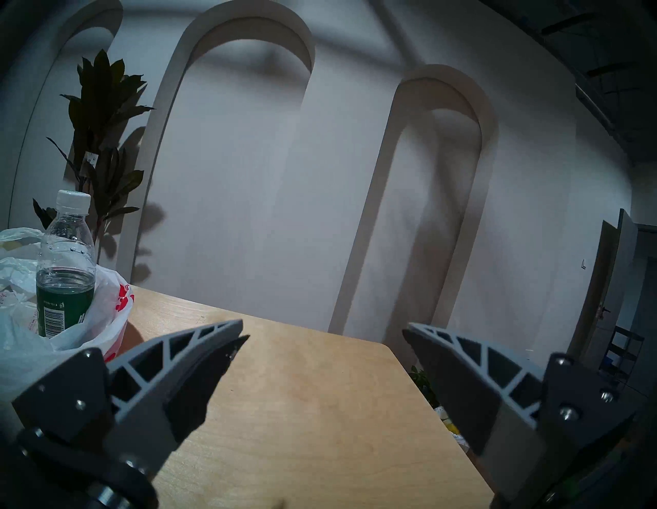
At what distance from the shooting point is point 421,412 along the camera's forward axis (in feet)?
1.061

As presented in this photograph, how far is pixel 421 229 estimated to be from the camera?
175.6 cm

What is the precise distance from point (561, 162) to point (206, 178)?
268.3 centimetres

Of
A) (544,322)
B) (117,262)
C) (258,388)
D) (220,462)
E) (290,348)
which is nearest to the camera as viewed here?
(220,462)

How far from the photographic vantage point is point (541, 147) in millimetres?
1624

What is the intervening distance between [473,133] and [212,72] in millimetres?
1872

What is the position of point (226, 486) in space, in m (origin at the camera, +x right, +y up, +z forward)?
(-0.078, -0.187, 0.165)

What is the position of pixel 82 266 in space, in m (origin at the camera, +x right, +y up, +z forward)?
(-0.229, -0.013, 0.198)

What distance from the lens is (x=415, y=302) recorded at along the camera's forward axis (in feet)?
5.961

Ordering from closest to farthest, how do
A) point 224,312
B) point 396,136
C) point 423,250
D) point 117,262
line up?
point 224,312, point 117,262, point 396,136, point 423,250

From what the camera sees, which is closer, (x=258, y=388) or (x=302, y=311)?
(x=258, y=388)

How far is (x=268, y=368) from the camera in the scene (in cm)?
34.6

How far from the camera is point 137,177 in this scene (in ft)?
3.877

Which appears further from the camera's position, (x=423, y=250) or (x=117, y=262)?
(x=423, y=250)

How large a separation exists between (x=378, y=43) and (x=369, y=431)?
1.865 meters

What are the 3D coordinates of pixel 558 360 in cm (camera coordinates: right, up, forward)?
(5.4, -2.5, 4.7)

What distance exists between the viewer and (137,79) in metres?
0.976

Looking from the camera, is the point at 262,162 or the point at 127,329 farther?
the point at 262,162

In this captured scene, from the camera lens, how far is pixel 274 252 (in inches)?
56.36

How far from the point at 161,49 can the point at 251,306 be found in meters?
1.608

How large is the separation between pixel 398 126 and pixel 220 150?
3.898 feet

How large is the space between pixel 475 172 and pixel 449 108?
0.504 meters

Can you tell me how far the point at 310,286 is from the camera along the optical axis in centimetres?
148.2
